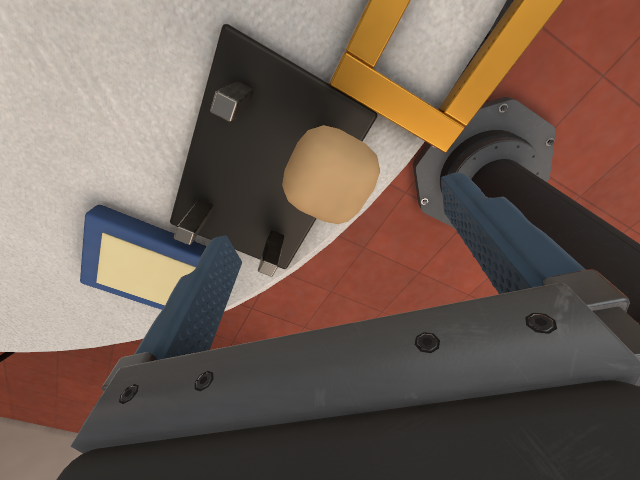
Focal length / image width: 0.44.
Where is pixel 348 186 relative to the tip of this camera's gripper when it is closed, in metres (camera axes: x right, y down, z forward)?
(0.012, -0.025, 0.031)

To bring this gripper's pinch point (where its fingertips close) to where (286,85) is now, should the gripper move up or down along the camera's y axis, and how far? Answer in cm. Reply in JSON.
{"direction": "up", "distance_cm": 11.8}

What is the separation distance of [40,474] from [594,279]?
11.098 ft

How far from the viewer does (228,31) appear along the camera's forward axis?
22.4 cm

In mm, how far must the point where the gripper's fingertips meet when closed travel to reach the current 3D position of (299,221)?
165

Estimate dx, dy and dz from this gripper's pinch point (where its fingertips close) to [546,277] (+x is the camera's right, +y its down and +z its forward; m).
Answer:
(0.053, 0.018, -0.077)

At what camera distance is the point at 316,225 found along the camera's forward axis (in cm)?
33.0

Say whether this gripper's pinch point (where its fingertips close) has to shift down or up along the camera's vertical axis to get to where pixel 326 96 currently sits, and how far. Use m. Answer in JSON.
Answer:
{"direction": "up", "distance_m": 0.111}

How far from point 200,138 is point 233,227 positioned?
3.77 inches

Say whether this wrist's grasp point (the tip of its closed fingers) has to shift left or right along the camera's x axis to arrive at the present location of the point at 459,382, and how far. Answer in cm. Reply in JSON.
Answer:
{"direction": "right", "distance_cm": 1.8}

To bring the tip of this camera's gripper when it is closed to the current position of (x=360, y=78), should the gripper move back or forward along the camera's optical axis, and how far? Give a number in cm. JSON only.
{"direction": "forward", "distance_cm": 8.1}

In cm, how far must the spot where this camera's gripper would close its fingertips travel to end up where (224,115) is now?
11.7

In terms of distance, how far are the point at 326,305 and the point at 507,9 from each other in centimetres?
138.5

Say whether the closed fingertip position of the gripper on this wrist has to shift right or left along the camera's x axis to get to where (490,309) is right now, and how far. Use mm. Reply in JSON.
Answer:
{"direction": "right", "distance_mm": 29}

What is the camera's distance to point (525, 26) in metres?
0.21

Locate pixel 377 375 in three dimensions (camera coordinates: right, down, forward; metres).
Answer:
(0.011, 0.026, 0.057)

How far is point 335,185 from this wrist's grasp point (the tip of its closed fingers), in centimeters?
4.0

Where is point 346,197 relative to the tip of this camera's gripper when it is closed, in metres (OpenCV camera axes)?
(0.011, -0.019, 0.035)

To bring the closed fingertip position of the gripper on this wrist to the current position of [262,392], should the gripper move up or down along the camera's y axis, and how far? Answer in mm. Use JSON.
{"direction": "down", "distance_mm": 40}

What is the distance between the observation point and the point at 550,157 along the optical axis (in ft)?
3.32
